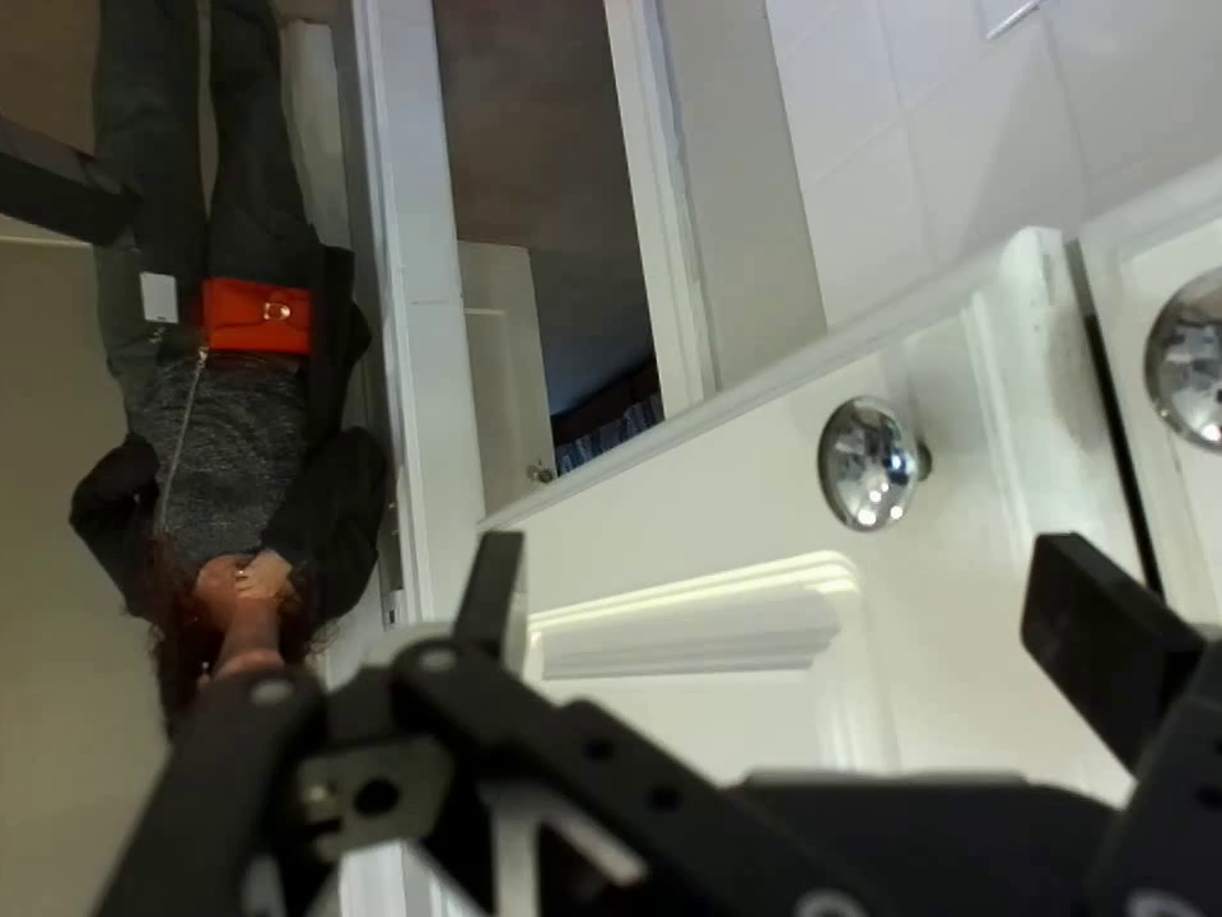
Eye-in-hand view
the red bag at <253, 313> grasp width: 0.12 m
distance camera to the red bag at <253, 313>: 1.65 m
